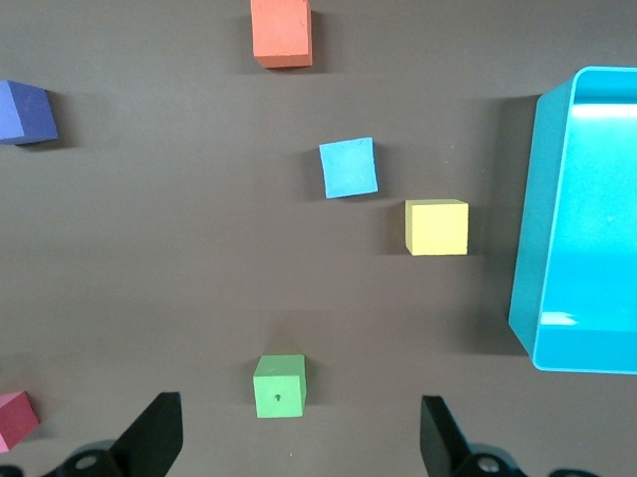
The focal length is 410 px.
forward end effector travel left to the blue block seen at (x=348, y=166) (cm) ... 31.2
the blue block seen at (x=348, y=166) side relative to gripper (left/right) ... right
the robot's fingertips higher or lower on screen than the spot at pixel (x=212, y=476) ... higher
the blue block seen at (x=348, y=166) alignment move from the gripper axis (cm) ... 3.3 to the right, 12.4 up
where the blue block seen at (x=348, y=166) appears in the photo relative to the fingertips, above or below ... above
